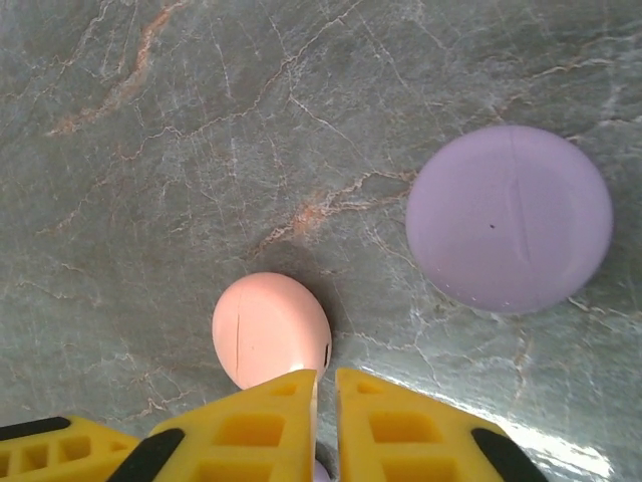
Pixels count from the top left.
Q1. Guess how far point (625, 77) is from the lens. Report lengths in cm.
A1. 10 centimeters.

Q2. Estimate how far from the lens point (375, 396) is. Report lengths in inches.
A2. It's about 3 inches away.

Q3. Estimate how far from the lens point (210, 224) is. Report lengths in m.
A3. It's 0.17 meters away.

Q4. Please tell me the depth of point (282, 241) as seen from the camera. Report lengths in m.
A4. Around 0.16 meters.

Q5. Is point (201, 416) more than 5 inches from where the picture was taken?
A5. No

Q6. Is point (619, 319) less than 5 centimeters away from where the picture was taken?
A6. No

